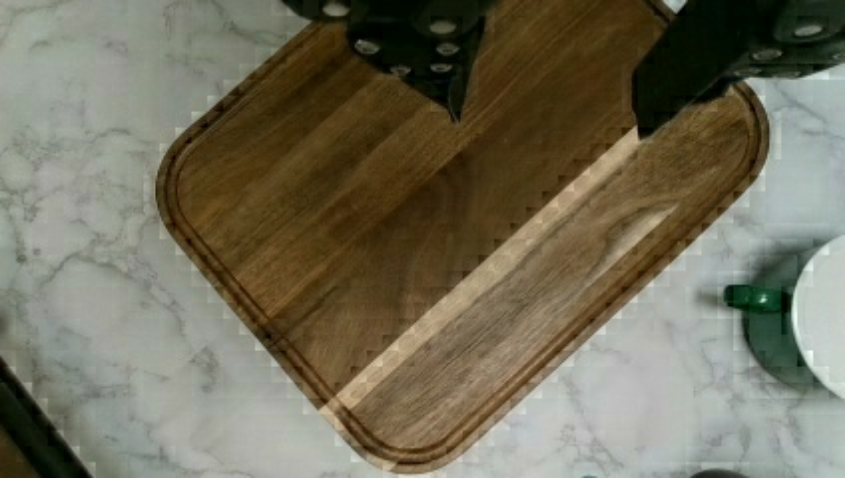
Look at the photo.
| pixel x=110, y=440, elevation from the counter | 0.0 centimeters |
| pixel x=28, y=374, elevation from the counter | 0.0 centimeters |
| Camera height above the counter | 46.0 centimeters |
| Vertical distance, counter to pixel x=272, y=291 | 1.5 centimeters |
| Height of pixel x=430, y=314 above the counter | 1.5 centimeters |
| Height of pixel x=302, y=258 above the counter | 1.5 centimeters |
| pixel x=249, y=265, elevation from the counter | 1.5 centimeters |
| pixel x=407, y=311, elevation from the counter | 1.5 centimeters |
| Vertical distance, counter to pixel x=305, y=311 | 1.5 centimeters |
